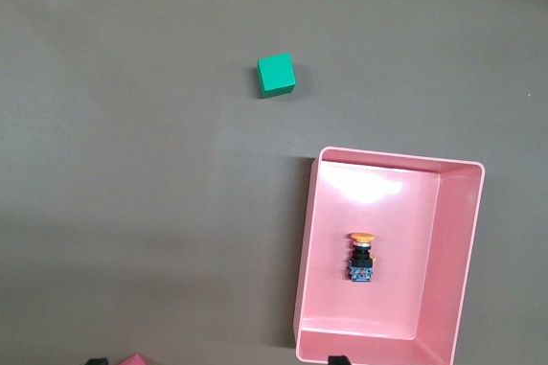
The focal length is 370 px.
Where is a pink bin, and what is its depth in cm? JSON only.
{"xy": [396, 321], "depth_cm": 65.6}
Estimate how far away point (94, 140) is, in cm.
61.6
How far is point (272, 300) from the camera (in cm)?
65.1
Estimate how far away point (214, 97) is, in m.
0.609
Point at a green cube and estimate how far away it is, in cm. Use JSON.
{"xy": [276, 75], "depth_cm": 56.2}
